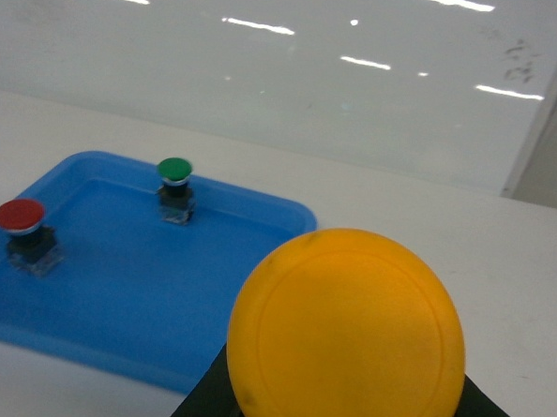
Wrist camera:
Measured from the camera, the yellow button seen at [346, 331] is 6 cm away.
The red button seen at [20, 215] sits 34 cm from the camera.
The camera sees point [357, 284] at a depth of 7 cm.
